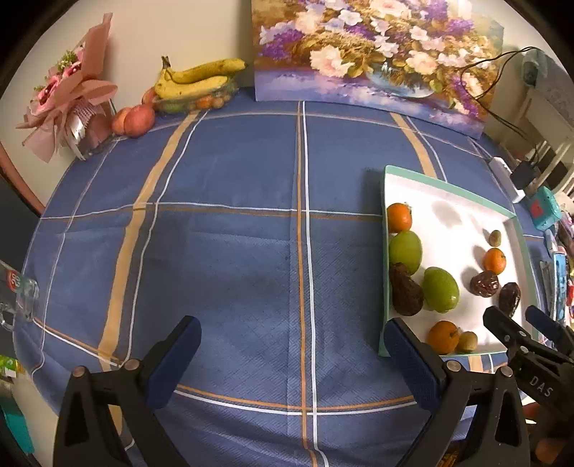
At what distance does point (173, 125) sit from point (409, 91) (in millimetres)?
501

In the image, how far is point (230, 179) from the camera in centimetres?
27.3

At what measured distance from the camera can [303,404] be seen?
16.2cm

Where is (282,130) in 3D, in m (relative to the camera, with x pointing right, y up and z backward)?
(-0.013, 0.199, -0.320)

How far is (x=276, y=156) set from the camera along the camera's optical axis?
29.2 centimetres

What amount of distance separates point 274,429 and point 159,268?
0.674ft

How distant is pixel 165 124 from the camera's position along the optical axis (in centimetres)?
35.6

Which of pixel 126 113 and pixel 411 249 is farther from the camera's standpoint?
pixel 126 113

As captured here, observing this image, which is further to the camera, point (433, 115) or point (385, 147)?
point (433, 115)

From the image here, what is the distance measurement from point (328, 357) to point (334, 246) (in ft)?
0.376

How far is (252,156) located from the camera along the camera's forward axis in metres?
0.293

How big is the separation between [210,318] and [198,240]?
0.089m

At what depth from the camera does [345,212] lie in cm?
25.2

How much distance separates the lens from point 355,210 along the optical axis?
0.832 feet

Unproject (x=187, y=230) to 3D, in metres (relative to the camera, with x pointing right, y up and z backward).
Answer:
(-0.121, 0.026, -0.238)

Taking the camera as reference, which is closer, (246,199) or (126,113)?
(246,199)

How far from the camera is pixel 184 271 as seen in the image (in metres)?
0.217
